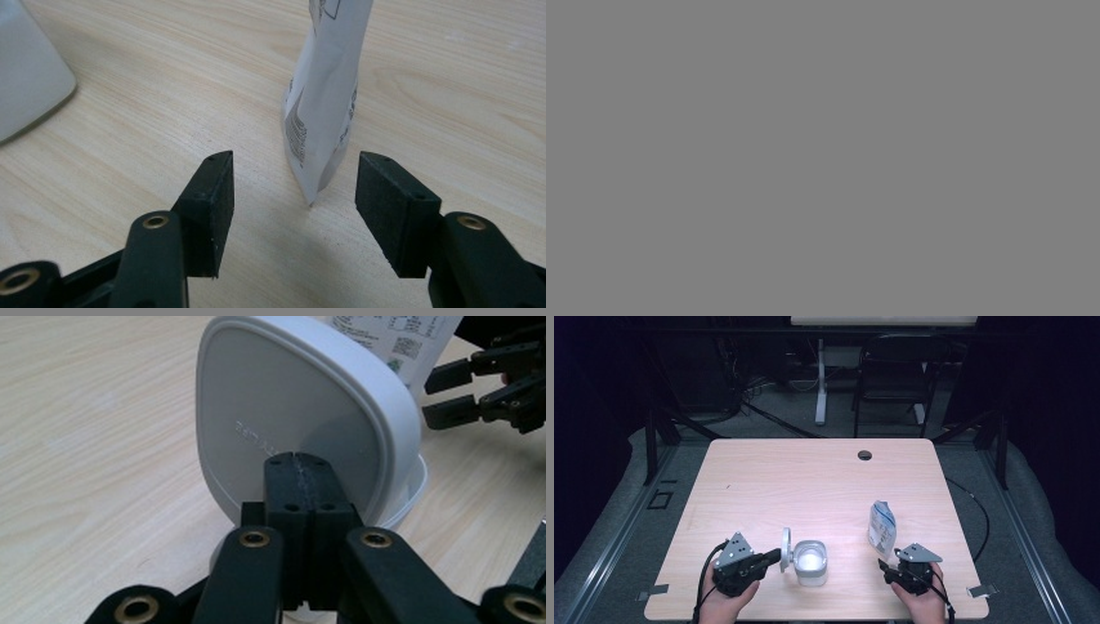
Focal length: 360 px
lens-to-pouch near [401, 317] distance: 28.9cm
measured depth of the surface at [354, 571]: 7.2cm
d(the pouch near [401, 317], the surface at [508, 465]): 17.6cm
the surface at [19, 558] depth (from camera): 22.7cm
farther from viewpoint the surface at [12, 599] vs the surface at [508, 465]: the surface at [508, 465]
depth of the surface at [506, 458]: 34.9cm
more remote of the surface at [185, 432] and the surface at [367, 448]: the surface at [185, 432]
